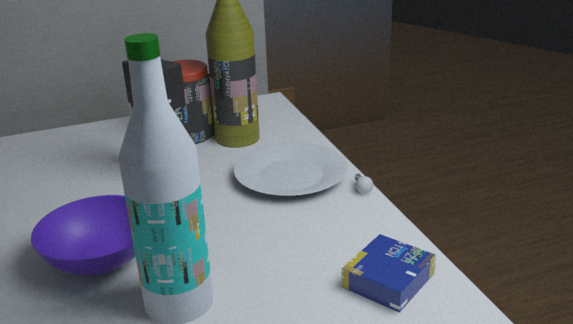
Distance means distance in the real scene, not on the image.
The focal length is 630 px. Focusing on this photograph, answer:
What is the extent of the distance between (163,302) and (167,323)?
0.029 m

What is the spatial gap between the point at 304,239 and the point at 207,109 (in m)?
0.347

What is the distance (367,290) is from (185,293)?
19.7 cm

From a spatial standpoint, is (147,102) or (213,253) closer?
(147,102)

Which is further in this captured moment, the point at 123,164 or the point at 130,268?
the point at 130,268

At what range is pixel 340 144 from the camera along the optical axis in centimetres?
280.6

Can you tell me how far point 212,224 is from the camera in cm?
83.7

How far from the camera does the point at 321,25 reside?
271.6 cm

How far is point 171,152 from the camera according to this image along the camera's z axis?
584mm

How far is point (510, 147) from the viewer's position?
2.724m

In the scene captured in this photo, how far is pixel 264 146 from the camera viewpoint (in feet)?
3.301

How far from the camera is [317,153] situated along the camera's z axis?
3.240 feet

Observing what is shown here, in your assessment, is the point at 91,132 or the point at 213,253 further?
the point at 91,132

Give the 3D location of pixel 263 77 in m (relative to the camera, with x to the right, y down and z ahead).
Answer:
(-0.051, -0.184, 1.371)

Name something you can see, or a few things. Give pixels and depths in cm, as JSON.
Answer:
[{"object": "bottle", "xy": [163, 195], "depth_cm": 59.4}, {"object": "box", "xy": [388, 272], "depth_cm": 68.7}, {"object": "bowl", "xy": [86, 235], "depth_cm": 80.7}, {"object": "bulb", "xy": [363, 183], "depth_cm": 88.1}]

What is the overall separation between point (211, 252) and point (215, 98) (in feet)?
1.052

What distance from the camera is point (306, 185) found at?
36.00 inches

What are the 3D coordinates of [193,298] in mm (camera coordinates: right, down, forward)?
(-98, 143, 659)
